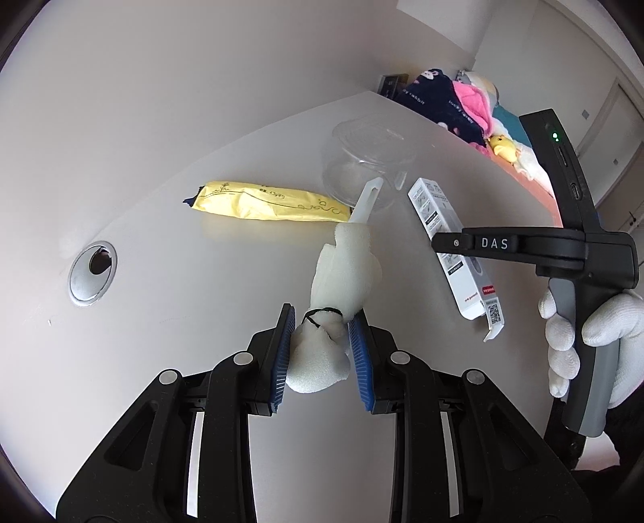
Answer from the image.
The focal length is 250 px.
Need the camera-distance difference: point 457,152 minus the yellow snack wrapper at 269,200. (Unit: centimetres) Roughly is fine.
Answer: Around 18 cm, I think.
Need depth of the white foam sponge brush at 342,281 from the camera. (Unit: centimetres) Roughly is fine.
Answer: About 11 cm from the camera.
Quick one: the white table at 201,281 or point 302,375, which is farther out from the camera?
Answer: The white table at 201,281 is deeper.
Give the 3D distance separating the yellow snack wrapper at 269,200 and the white foam sponge brush at 342,281. (Unit: centimetres) Roughly is fine.
Answer: 11 cm or so.
